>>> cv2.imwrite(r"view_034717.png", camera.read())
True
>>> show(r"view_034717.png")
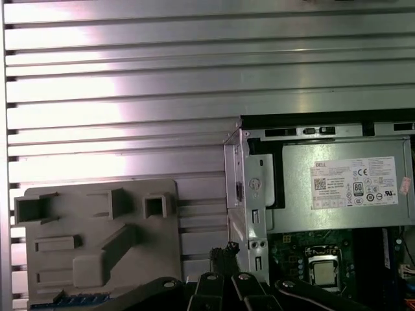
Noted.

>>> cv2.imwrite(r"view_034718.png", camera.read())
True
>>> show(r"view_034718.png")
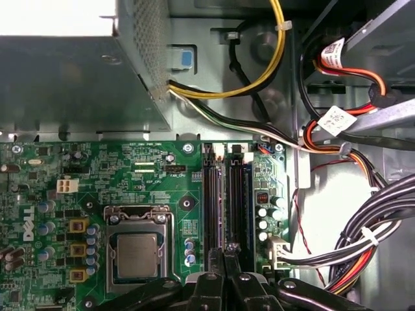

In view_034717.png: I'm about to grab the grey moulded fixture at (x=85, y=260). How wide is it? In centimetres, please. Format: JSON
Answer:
{"estimate_cm": 21.8}
